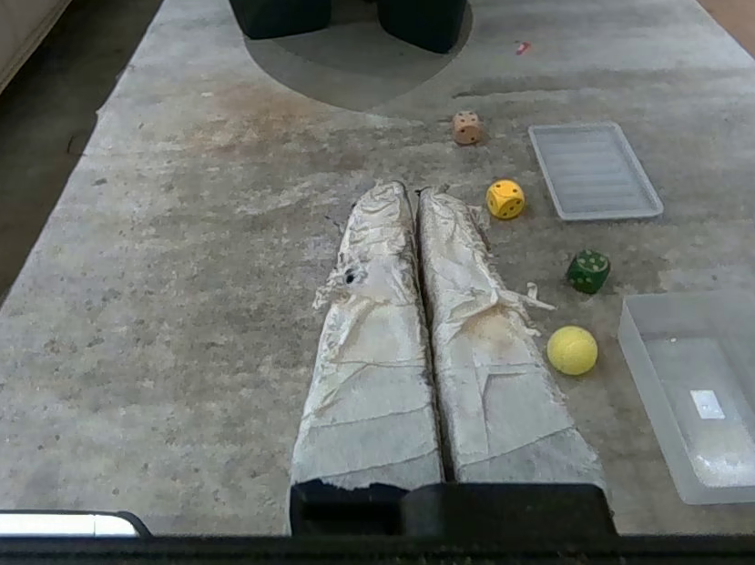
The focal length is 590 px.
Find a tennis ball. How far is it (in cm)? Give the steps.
Location: (572, 348)
Edge pixels: (571, 326), (571, 374)
Span in the image = 374 - 326 = 48 px
Actual span ≈ 6.3 cm
Distance from the camera = focal length × actual span / span in the image = 590 × 6.3 / 48 = 77.4 cm
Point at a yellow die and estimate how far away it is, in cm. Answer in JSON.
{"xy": [503, 195], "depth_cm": 100.5}
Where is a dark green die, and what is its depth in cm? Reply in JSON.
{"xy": [588, 270], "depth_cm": 87.6}
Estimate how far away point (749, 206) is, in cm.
101.1
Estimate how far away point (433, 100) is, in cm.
130.2
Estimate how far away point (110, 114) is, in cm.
135.3
